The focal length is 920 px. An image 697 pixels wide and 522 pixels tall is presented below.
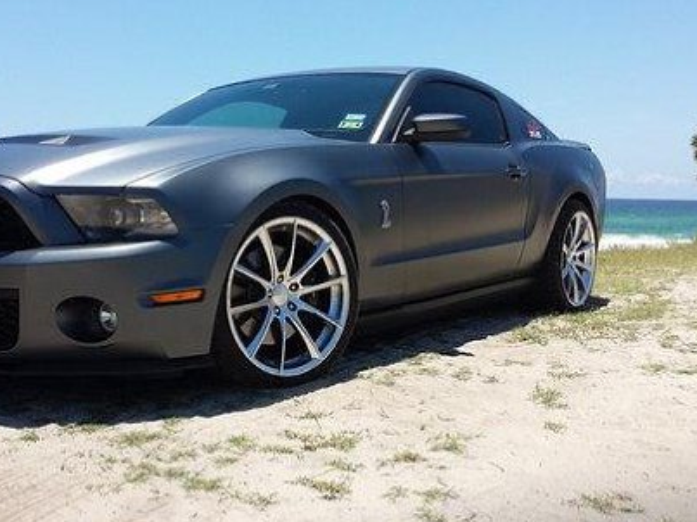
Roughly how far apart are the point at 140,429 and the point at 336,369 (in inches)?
46.6

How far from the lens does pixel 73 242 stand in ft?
10.7

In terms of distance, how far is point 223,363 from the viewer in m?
3.54

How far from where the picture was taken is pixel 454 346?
4798mm

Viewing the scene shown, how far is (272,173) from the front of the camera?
3.65 metres

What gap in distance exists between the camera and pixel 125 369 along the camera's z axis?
3302 millimetres

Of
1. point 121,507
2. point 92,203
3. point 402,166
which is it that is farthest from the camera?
point 402,166

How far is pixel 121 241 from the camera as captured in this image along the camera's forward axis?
329 cm

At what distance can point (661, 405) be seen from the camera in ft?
12.2

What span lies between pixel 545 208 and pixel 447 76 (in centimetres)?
111

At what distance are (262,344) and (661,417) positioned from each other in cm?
156

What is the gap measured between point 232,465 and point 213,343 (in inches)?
29.2

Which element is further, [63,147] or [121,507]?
[63,147]

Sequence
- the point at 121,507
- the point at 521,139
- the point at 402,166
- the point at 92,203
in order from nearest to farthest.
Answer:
1. the point at 121,507
2. the point at 92,203
3. the point at 402,166
4. the point at 521,139

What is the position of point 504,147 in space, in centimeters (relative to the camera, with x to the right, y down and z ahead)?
(90, -66, 539)

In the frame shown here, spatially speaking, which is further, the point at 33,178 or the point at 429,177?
the point at 429,177

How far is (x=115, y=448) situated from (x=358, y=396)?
41.2 inches

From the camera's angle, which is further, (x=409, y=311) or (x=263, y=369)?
(x=409, y=311)

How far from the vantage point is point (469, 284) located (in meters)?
4.99

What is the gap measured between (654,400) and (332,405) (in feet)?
4.28

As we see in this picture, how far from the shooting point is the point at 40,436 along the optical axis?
122 inches

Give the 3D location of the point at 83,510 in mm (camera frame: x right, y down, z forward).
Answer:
(-722, 681, 2513)

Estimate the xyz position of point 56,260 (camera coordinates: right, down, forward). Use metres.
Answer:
(-1.02, 0.00, 3.18)
